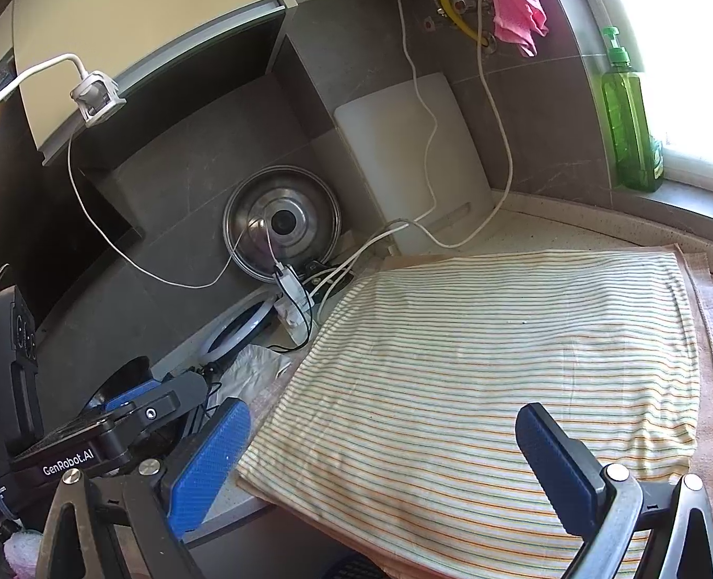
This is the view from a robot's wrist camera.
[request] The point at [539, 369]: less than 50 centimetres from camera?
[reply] yes
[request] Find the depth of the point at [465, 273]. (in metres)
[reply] approx. 0.52 metres
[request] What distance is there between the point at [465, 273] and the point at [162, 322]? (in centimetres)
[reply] approx. 78 centimetres
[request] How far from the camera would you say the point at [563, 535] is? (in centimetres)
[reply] approx. 15 centimetres
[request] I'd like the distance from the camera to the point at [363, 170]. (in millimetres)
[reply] approx. 596 millimetres
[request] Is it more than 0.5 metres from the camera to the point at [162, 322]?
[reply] yes
